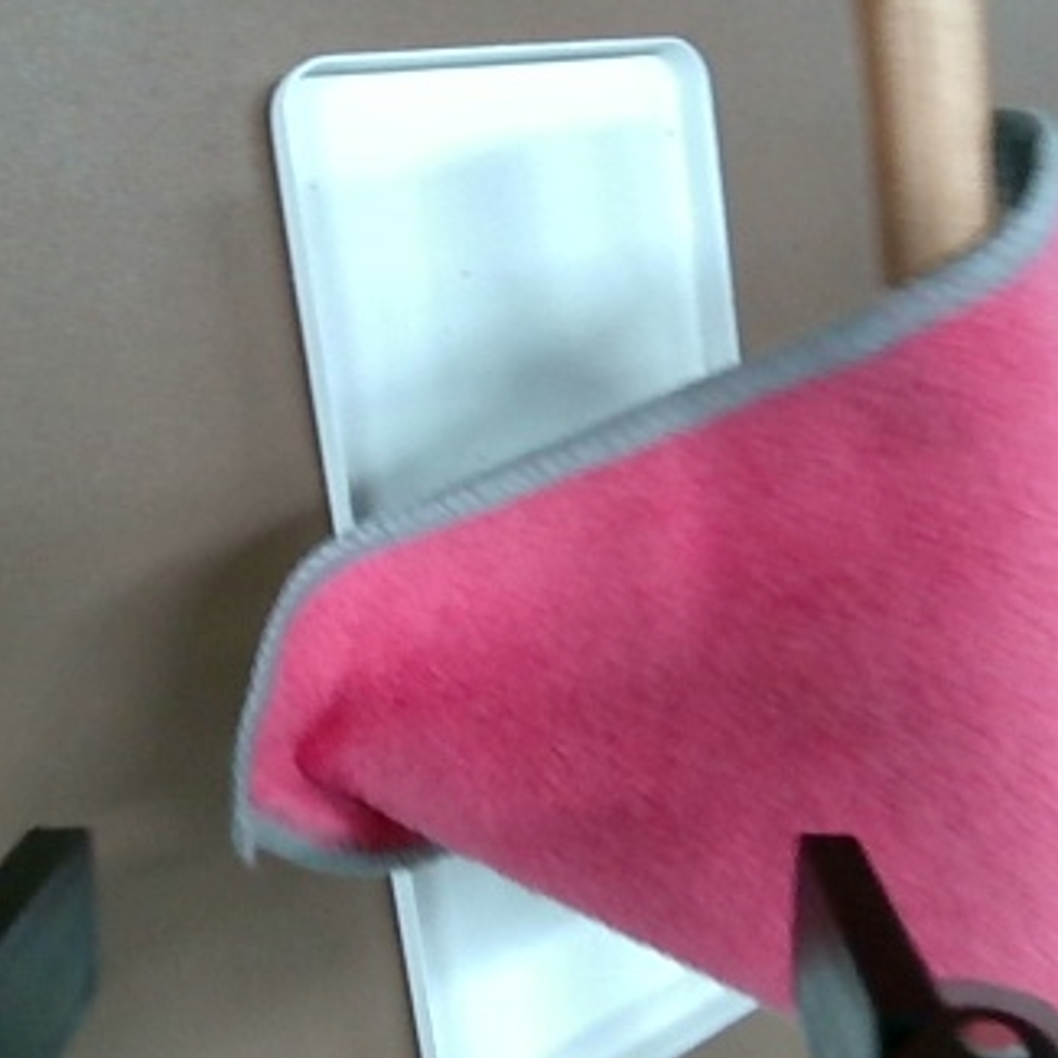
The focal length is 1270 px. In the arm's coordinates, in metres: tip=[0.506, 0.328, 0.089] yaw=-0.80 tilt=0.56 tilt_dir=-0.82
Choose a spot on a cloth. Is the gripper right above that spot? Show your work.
Cloth: pixel (779, 639)
Where the gripper would land: (316, 758)
Offset right in the image ≈ 0.041 m
Offset up in the image ≈ 0.027 m
Image right, in the arm's axes = (cos(yaw), sin(yaw)) = (cos(-0.80), sin(-0.80)) = (0.697, -0.717)
Image up, in the arm's axes = (-sin(yaw), cos(yaw)) = (0.717, 0.697)
Move = offset right × image right + offset up × image up = 0.041 × (0.697, -0.717) + 0.027 × (0.717, 0.697) = (0.048, -0.011) m
Target = tip + move = (0.506, 0.328) + (0.048, -0.011) = (0.554, 0.317) m
Length of the move = √(0.048² + (-0.011)²) = 0.049 m
Lined up (within 0.02 m)? 0.049 ≥ 0.02, so no
